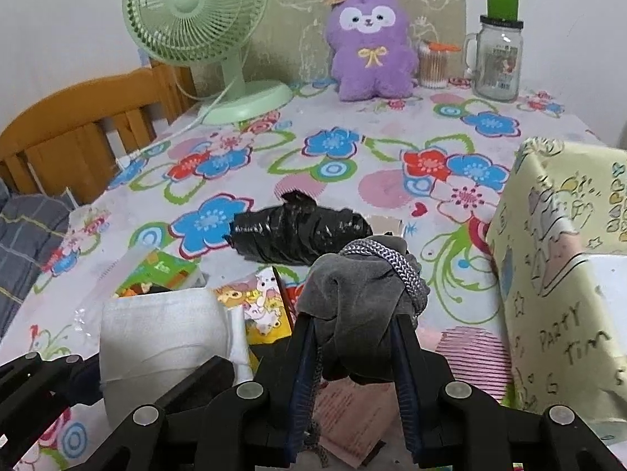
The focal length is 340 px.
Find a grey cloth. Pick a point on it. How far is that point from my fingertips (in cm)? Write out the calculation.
Where the fingertips would meet: pixel (355, 333), depth ≈ 12.9 cm
Grey cloth: pixel (353, 295), depth ≈ 11.4 cm
Forward = object depth - fingertip depth = 11.4 - 12.9 = -1.5 cm
Right of the fingertips ≈ -0.1 cm
Down from the fingertips ≈ -1.7 cm
Total distance = √(forward² + right² + down²) = √((-1.5)² + (-0.1)² + (-1.7)²) = 2.3 cm
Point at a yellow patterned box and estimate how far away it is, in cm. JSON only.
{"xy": [573, 202], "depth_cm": 19.4}
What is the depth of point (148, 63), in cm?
57.2
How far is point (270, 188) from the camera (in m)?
0.343
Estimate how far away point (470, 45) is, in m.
0.564
